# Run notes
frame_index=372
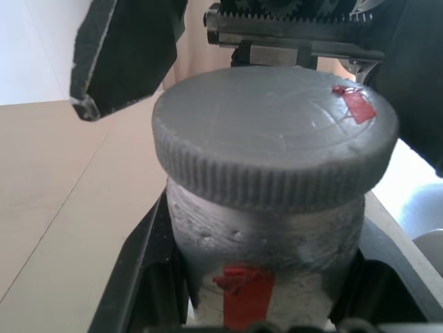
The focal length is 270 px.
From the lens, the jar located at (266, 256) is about two inches away.
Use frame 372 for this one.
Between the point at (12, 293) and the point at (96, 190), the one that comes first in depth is the point at (12, 293).
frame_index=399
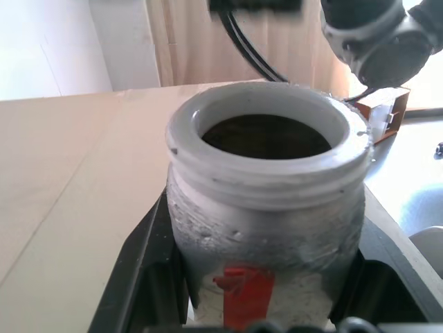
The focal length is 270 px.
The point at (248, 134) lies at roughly three inches from the camera.
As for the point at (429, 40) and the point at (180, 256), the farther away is the point at (429, 40).
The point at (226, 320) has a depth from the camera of three inches.
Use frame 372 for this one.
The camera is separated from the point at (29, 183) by sixteen inches.
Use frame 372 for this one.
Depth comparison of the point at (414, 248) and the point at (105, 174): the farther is the point at (105, 174).
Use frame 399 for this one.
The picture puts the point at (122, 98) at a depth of twenty-seven inches.
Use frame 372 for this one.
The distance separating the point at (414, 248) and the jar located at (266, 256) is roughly eleven inches.
